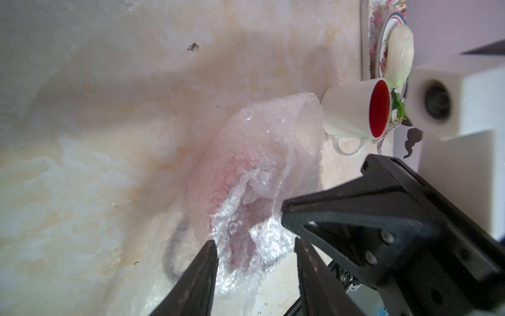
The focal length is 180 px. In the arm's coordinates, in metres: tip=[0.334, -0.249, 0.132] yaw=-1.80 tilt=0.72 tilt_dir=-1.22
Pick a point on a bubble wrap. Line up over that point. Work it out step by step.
Bubble wrap: pixel (234, 212)
Going straight down, the gripper lands at: (224, 226)
Gap right in the picture ≈ 0.009 m
Gap up in the picture ≈ 0.007 m
Picture right, in the arm's axes = (cos(yaw), sin(yaw)) = (cos(-1.80), sin(-1.80)) = (-0.227, -0.974)
Picture up, in the arm's axes = (-sin(yaw), cos(yaw)) = (0.974, -0.227)
Move = gap right × picture right + gap up × picture up = 0.009 × (-0.227, -0.974) + 0.007 × (0.974, -0.227) = (0.005, -0.010) m
Target = tip + move = (0.334, -0.249) + (0.005, -0.010) = (0.339, -0.259) m
Distance to move = √(0.005² + (-0.010)²) = 0.011 m
Lined up to begin with (within 0.02 m)? 0.011 < 0.02, so yes
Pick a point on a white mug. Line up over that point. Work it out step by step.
White mug: pixel (356, 104)
Going straight down, the gripper lands at: (224, 226)
Gap right in the picture ≈ 0.221 m
Gap up in the picture ≈ 0.099 m
Picture right, in the arm's axes = (cos(yaw), sin(yaw)) = (cos(-1.80), sin(-1.80)) = (-0.227, -0.974)
Picture up, in the arm's axes = (-sin(yaw), cos(yaw)) = (0.974, -0.227)
Move = gap right × picture right + gap up × picture up = 0.221 × (-0.227, -0.974) + 0.099 × (0.974, -0.227) = (0.046, -0.238) m
Target = tip + move = (0.334, -0.249) + (0.046, -0.238) = (0.380, -0.487) m
Distance to move = √(0.046² + (-0.238)²) = 0.242 m
Lined up to begin with (within 0.02 m)? 0.242 ≥ 0.02, so no
